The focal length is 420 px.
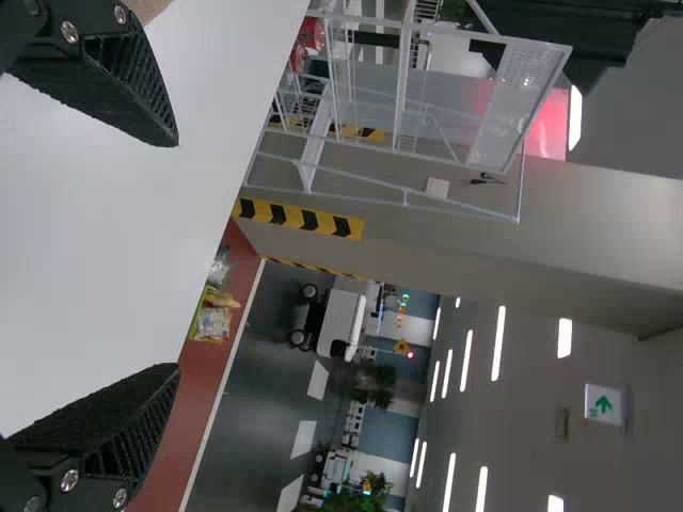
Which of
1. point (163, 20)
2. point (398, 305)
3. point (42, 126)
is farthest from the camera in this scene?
point (398, 305)

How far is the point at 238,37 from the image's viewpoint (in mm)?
558

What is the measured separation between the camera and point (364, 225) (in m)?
2.343

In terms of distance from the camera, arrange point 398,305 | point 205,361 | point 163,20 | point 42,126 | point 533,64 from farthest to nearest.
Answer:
1. point 398,305
2. point 205,361
3. point 533,64
4. point 163,20
5. point 42,126

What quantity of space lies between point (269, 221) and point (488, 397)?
5.259m

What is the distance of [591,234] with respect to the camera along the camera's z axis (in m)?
2.202

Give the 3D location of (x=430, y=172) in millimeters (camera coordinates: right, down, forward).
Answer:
(486, -471, 2427)

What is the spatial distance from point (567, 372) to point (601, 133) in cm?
246.7

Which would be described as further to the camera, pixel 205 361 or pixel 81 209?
pixel 205 361

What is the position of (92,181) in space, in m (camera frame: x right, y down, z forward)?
(-0.218, -0.062, 0.358)

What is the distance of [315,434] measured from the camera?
8098 millimetres

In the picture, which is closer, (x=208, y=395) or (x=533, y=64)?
(x=533, y=64)

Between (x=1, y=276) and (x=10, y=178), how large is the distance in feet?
0.227

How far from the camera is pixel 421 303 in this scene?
12.854 m

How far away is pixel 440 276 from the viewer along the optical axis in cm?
263.8

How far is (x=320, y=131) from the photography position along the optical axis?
2265 mm

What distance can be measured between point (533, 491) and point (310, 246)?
339.3 centimetres

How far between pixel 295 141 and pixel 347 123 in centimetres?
34.9

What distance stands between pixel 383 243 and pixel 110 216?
2022 millimetres

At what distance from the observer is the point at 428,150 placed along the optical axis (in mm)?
2505

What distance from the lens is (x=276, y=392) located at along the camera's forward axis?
4554mm

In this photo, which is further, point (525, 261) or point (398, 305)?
point (398, 305)

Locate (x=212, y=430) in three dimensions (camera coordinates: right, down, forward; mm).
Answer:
(-945, 1257, 2961)
